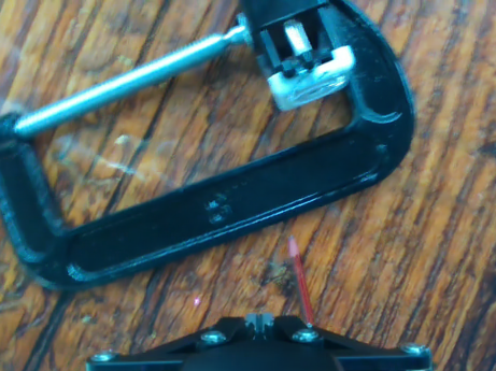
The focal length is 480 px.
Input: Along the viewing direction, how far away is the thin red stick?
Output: about 13.4 in
